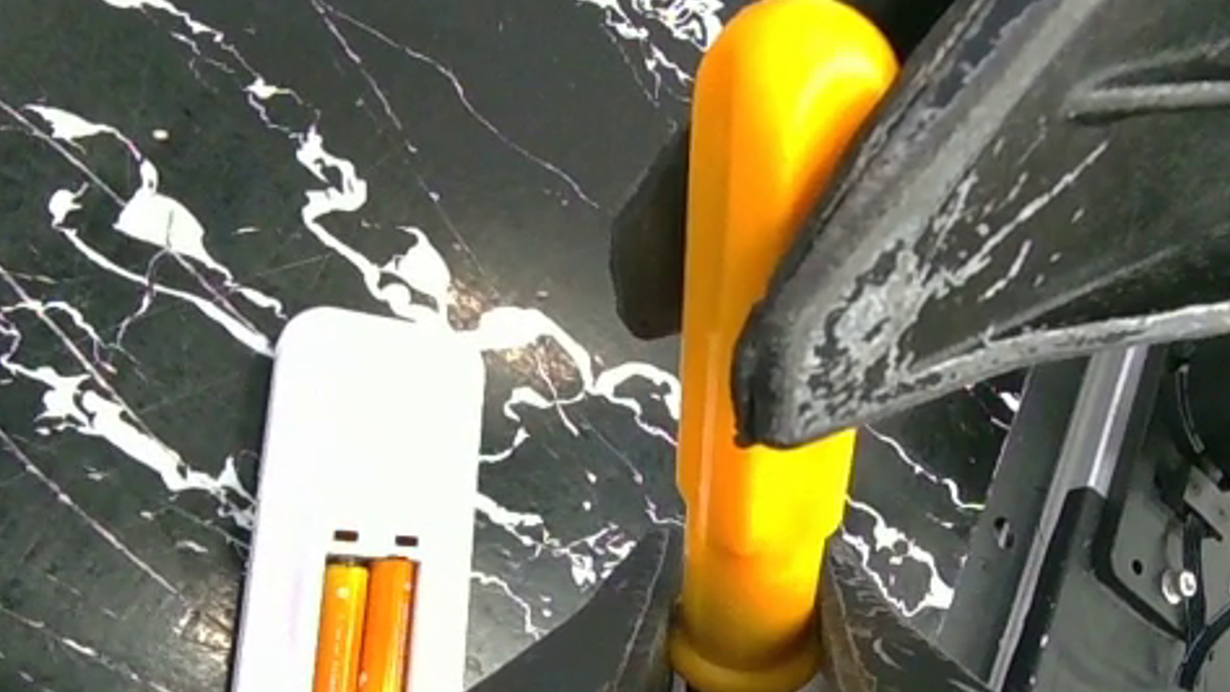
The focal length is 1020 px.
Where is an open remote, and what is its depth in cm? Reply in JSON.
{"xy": [375, 409], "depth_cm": 23.9}
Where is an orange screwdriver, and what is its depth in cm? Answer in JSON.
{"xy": [724, 318], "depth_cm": 8.7}
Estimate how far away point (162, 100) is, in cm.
24.6
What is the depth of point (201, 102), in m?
0.25
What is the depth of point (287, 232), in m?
0.26
